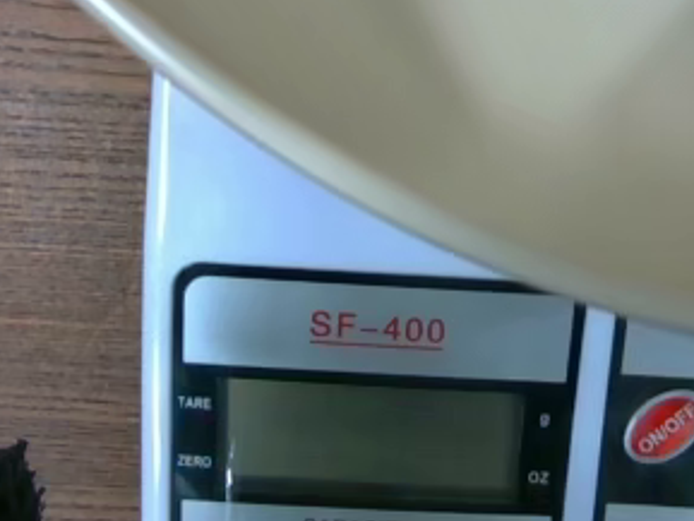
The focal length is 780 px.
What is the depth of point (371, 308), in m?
0.129
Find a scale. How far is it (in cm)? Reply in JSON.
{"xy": [445, 447], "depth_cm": 13.3}
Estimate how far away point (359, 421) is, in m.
0.132
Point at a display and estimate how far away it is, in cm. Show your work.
Position in the image: (332, 440)
Edges: (225, 437), (518, 444)
Span in the image = √((518 − 225)² + (444 − 437)²) = 293 px
Actual span ≈ 5.0 cm
Depth = focal length × actual span / span in the image = 780 × 5.0 / 293 = 13.3 cm
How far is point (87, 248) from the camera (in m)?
0.150
